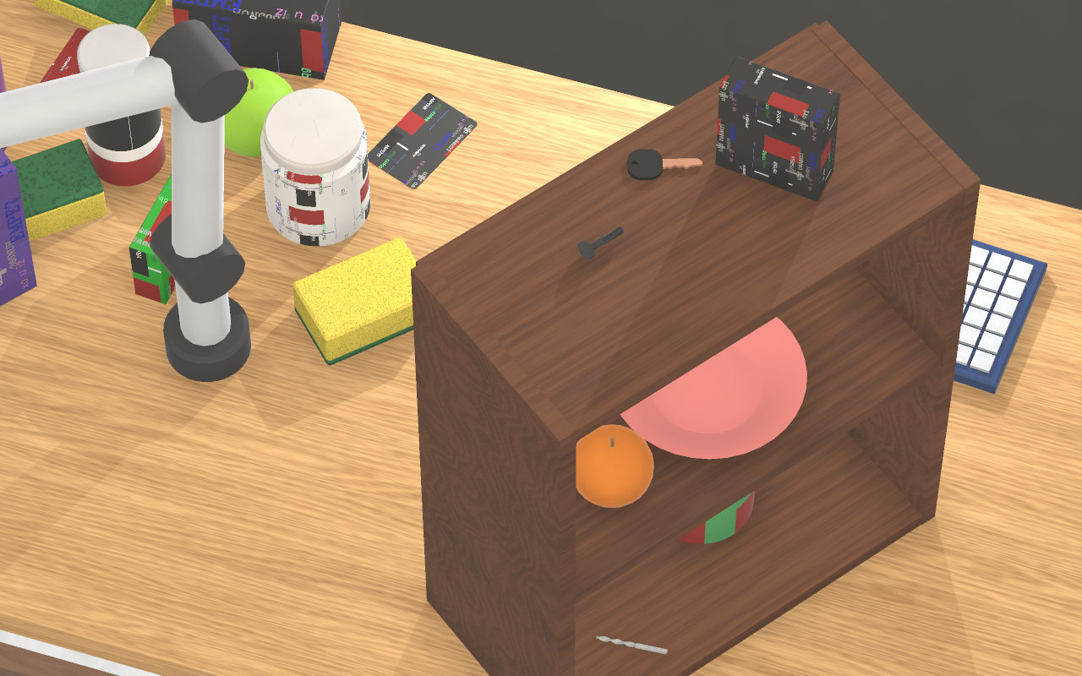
> Guess how far the point at (337, 408) is from the lens. In m, please.
Approx. 3.57 m.
> Note to self: check how much farther the sponge at (59, 189) is from the camera than the key at (654, 164). In m, please.
Approx. 0.50 m.
> How long would a straight line from the point at (7, 671) to the sponge at (59, 189) be (m)?
Approx. 0.51 m.
> Looking at this photo, what's the depth of the point at (784, 546) (m)?
Approx. 3.48 m.
> Where along the depth axis is the point at (7, 671), counting from the camera (m)?
Approx. 3.29 m.
> What depth does the camera see the point at (265, 78) at (m)?
Approx. 3.67 m.
